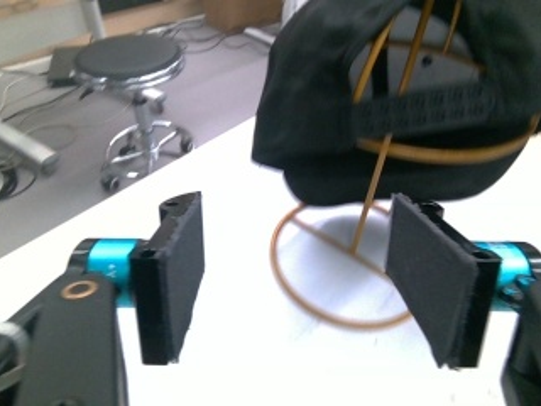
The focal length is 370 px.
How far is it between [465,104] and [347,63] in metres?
0.062

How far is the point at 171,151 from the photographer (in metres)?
1.378

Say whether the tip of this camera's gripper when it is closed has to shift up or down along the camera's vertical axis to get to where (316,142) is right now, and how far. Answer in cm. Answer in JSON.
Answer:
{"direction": "up", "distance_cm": 4.0}

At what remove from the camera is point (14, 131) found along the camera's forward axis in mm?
1436

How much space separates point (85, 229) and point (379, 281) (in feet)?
0.995

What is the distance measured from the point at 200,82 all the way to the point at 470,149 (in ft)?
6.262

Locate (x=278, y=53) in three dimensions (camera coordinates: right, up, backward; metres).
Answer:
(0.004, 0.088, -0.215)

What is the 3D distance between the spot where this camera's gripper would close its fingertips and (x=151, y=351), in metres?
0.055

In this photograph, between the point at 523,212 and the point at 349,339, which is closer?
the point at 349,339

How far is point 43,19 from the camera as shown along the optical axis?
1.445m

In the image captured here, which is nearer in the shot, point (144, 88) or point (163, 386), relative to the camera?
point (163, 386)

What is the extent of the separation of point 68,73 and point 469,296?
85.66 inches

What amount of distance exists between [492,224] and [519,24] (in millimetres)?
293

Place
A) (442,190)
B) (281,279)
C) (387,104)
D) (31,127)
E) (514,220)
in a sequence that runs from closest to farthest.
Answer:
1. (387,104)
2. (442,190)
3. (281,279)
4. (514,220)
5. (31,127)

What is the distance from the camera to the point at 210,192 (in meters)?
0.423

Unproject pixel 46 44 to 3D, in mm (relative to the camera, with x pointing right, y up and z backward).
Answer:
(-940, 664, -1503)

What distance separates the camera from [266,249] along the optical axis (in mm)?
364

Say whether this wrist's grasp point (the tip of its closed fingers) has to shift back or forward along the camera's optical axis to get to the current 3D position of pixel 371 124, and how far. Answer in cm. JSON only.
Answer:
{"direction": "forward", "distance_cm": 8.0}

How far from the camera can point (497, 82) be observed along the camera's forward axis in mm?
177

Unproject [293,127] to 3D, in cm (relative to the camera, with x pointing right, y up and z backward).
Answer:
(1.3, 4.2, -20.5)

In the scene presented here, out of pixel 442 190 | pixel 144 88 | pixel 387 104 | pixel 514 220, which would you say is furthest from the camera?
pixel 144 88

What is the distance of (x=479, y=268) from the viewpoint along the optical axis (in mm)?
69

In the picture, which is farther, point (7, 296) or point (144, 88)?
point (144, 88)

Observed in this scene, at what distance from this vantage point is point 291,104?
202 mm

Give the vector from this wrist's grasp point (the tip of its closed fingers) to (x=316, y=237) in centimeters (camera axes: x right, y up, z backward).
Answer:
(4.1, -2.8, -26.5)

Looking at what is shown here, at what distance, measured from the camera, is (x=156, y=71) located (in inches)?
39.09

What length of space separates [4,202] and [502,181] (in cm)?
143.3
